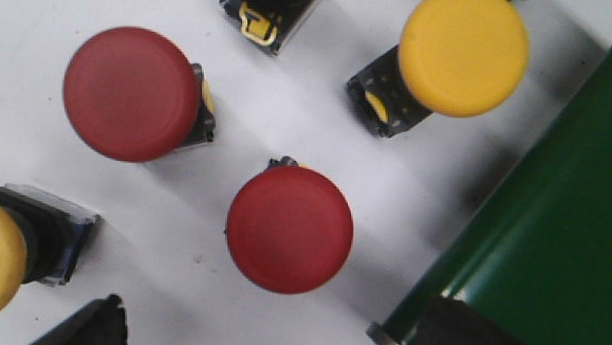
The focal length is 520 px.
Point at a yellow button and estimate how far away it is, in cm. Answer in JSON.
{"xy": [465, 43], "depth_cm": 15.4}
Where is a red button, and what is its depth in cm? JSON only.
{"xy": [131, 88], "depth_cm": 14.9}
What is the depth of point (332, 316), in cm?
23.5
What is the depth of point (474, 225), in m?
0.172
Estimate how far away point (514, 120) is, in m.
0.231
